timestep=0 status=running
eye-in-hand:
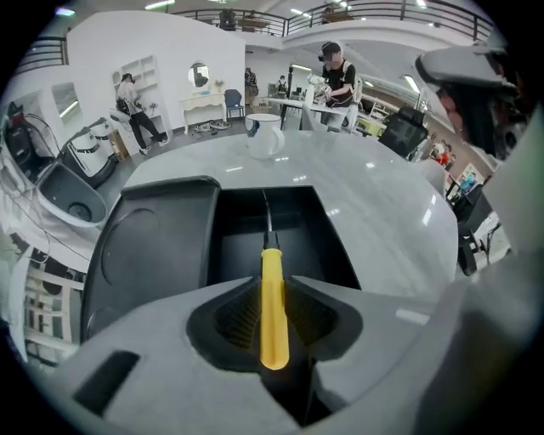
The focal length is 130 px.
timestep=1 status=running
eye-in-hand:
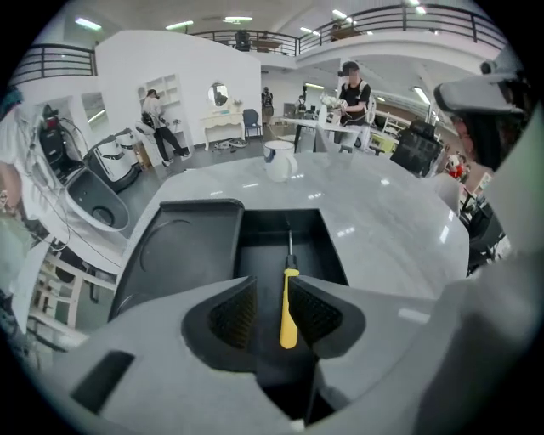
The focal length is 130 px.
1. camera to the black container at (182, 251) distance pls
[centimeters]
12.8
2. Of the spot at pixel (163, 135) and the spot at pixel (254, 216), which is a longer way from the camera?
spot at pixel (163, 135)
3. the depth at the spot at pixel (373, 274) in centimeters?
16.9
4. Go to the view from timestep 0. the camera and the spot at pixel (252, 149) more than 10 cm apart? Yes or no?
Yes
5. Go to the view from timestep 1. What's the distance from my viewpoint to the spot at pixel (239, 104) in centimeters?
253.0
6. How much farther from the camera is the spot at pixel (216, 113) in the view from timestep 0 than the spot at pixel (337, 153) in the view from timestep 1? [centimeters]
192.9
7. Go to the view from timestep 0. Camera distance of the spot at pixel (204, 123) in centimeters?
252.9
